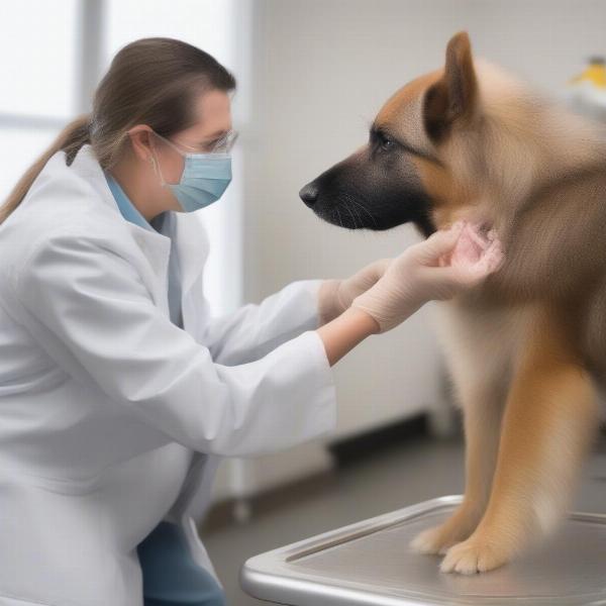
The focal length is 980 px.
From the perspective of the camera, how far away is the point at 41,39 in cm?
259

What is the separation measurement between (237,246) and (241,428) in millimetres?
2212

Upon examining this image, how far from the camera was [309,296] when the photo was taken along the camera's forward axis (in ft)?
5.02

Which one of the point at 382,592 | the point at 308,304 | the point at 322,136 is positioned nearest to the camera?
the point at 382,592

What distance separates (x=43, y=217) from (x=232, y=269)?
7.02 ft

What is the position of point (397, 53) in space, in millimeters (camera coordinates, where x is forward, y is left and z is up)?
(3363, -323, 856)

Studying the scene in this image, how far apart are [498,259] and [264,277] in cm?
229

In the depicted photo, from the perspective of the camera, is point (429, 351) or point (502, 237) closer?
point (502, 237)

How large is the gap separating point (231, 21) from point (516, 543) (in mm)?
2502

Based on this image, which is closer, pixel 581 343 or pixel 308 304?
pixel 581 343

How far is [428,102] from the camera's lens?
1.24 m

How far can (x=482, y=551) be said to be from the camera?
1.12m

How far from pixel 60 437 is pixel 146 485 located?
142mm

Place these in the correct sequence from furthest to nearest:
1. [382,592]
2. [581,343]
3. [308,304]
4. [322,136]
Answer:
[322,136] → [308,304] → [581,343] → [382,592]

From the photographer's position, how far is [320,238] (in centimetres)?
346

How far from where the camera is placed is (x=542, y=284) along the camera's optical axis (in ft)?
3.88

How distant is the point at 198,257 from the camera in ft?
5.00

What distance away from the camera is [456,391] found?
140 cm

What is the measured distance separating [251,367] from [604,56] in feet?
6.08

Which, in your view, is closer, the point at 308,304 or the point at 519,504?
the point at 519,504

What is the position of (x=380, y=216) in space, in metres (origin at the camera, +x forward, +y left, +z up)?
(1.33, -0.10, 0.12)

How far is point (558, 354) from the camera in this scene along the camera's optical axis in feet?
3.85

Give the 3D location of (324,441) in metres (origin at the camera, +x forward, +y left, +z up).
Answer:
(3.63, -0.08, -0.51)
